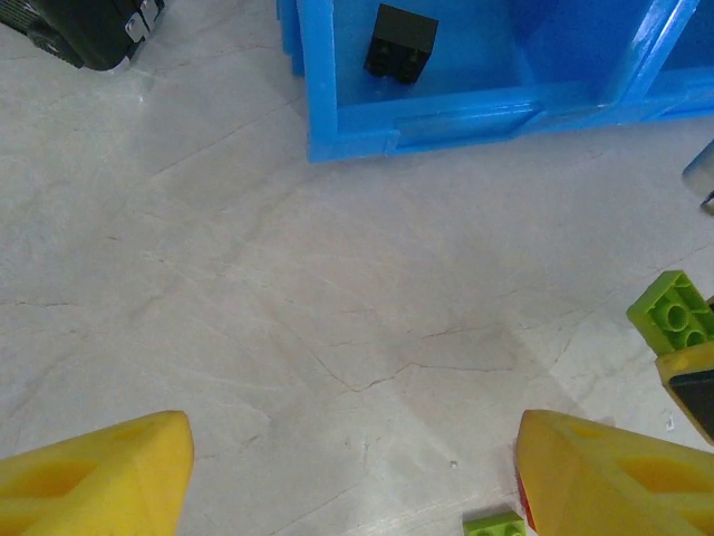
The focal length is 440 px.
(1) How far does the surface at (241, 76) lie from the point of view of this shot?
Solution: 24.8 cm
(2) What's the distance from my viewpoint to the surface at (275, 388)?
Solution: 23.4 cm
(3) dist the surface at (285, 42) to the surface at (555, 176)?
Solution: 17.5 cm
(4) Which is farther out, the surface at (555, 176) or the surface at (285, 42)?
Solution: The surface at (555, 176)
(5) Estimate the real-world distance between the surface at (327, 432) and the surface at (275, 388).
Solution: 3.7 cm
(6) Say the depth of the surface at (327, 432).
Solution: 23.5 cm
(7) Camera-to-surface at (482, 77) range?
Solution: 26.2 cm
